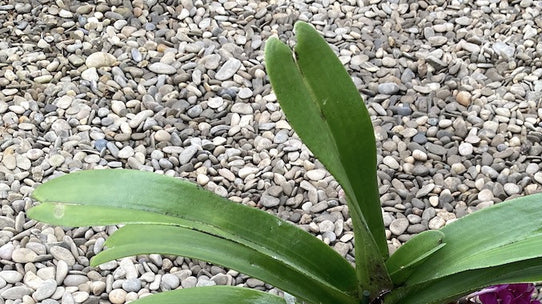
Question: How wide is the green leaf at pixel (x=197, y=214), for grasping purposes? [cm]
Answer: About 5.1cm

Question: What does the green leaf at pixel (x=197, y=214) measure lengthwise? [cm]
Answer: About 26.0cm

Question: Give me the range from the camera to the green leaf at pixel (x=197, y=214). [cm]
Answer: About 85.3cm

